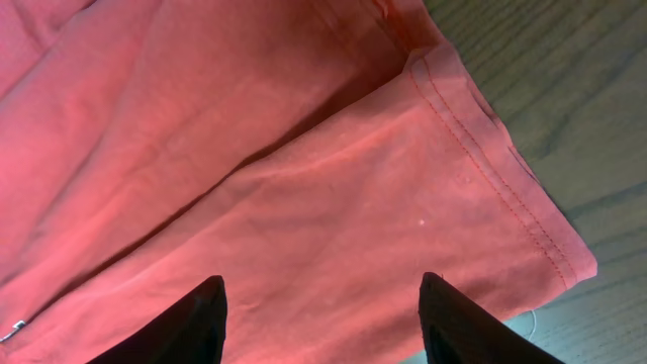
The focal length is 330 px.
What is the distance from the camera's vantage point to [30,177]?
21.1cm

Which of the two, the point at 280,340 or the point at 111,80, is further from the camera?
the point at 280,340

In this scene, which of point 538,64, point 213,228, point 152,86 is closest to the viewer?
point 538,64

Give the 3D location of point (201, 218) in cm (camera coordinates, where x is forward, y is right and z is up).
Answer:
(20.3, -7.4, -2.4)

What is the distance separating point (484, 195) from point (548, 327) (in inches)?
3.69

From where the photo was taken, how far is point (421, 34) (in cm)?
15.8

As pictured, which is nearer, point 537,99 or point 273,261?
point 537,99

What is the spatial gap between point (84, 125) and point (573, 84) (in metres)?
0.267

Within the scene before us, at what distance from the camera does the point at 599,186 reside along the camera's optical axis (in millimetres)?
167

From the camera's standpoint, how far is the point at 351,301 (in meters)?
0.205

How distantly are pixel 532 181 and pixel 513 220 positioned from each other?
23mm

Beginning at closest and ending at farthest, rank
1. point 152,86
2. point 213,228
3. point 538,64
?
point 538,64 < point 152,86 < point 213,228

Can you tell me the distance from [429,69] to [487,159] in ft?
0.183

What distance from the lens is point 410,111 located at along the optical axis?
169 millimetres

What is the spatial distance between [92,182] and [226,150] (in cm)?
9.4

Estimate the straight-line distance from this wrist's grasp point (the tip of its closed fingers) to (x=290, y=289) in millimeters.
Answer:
121

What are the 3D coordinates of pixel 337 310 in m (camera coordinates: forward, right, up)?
(0.209, 0.011, -0.083)

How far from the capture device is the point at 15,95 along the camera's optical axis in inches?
7.70

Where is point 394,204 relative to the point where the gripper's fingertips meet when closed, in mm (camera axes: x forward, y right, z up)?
(89, 42, 21)

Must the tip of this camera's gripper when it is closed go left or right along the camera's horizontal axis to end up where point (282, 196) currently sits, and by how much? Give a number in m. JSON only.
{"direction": "left", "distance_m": 0.022}

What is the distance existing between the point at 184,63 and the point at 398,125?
12.0 cm

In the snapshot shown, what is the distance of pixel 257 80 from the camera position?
0.174 meters

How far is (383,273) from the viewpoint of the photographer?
7.75 inches

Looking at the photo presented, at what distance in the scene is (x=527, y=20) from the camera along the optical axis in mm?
151

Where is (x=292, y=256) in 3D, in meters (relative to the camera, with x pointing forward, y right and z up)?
(0.202, -0.017, -0.047)

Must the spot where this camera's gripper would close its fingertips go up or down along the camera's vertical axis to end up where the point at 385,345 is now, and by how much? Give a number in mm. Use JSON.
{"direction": "down", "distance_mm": 72}
